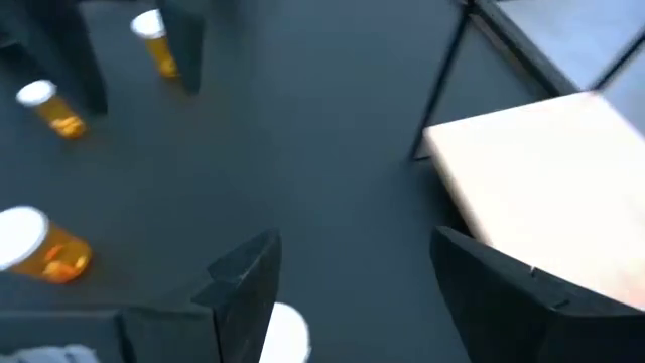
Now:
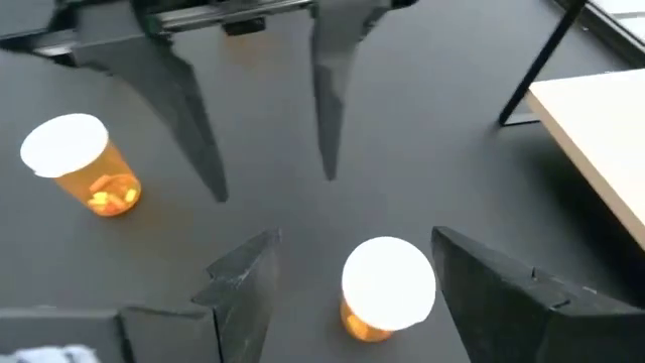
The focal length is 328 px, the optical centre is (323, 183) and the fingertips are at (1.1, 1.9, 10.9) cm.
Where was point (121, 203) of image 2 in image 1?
[72, 270]
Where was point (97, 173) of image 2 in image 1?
[48, 246]
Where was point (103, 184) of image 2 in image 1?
[56, 252]
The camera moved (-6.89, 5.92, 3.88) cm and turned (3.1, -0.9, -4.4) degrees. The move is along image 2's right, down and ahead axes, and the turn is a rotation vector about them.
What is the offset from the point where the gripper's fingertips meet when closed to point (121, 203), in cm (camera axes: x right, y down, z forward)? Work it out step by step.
Match in image 1: (72, 270)
Lens distortion: small
Corrected for the turn = (72, 270) rotated by (-3.1, 0.9, 4.4) degrees = (70, 269)
Disparity in y = 269 − 203 = 66 px
Pixels from centre = 269 − 183 = 86 px
Depth = (focal length × move down − pixels from centre × move ahead) ÷ disparity = (328 × 5.92 − 86 × 3.88) ÷ 66 = (1941.76 − 333.68) ÷ 66 = 1608.08 ÷ 66 = 24.4 cm
Right of the camera ≈ -15.2 cm
Down from the camera ≈ 1.5 cm
Offset = (right, down, depth) − fingertips = (-15.2, 1.5, 24.4) − (1.1, 1.9, 10.9) = (-16.3, -0.4, 13.5) cm
Would closing now pinch that exact spot? no
